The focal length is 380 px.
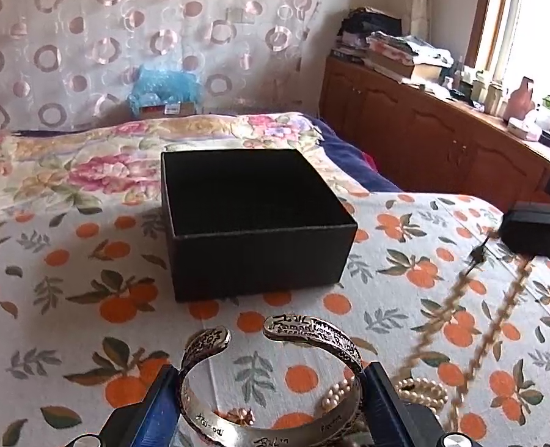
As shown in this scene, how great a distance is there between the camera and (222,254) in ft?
0.773

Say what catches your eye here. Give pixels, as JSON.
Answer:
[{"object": "strand", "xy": [489, 337]}, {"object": "black box", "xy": [252, 221]}]

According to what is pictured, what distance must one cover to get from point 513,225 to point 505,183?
1361mm

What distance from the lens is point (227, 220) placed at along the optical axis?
1.107 feet

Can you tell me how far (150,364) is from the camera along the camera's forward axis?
0.676ft

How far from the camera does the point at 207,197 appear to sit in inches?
13.42

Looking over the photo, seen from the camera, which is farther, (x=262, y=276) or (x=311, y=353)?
(x=262, y=276)

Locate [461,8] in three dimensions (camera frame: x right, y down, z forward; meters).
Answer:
(1.017, -1.241, 1.666)

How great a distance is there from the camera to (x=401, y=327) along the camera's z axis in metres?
0.260

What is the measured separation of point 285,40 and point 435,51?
0.845 m

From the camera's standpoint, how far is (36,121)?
168.4 cm

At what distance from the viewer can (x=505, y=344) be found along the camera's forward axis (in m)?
0.258

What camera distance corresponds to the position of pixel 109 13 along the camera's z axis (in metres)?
1.577

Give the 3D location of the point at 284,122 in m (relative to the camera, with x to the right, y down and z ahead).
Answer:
(0.038, -0.408, 1.481)

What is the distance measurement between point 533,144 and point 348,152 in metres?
0.738

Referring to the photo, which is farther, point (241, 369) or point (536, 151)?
point (536, 151)

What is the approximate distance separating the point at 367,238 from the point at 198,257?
17.9 cm

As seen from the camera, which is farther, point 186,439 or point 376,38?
point 376,38
